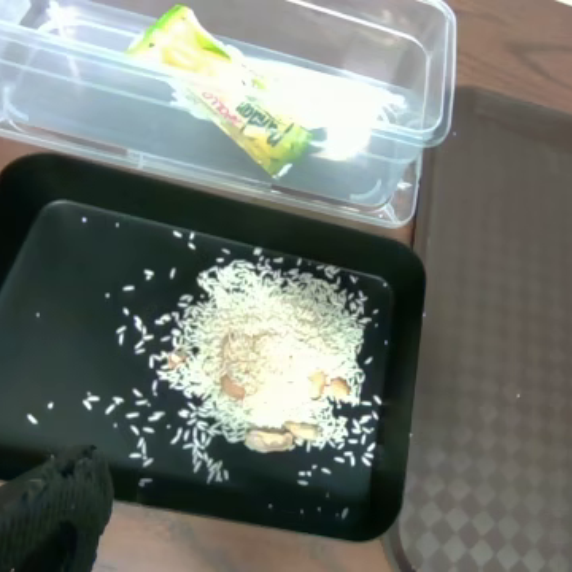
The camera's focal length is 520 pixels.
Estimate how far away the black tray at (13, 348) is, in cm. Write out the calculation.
True size ≈ 19.0 cm
Edges: (127, 500), (181, 188)
Apparent size = sqrt((181 - 127)^2 + (500 - 188)^2) = 317 px
Depth = focal length * true size / apparent size = 520 * 19.0 / 317 = 31.2 cm
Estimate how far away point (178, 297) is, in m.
0.34
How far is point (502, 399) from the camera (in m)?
0.36
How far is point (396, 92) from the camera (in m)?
0.44
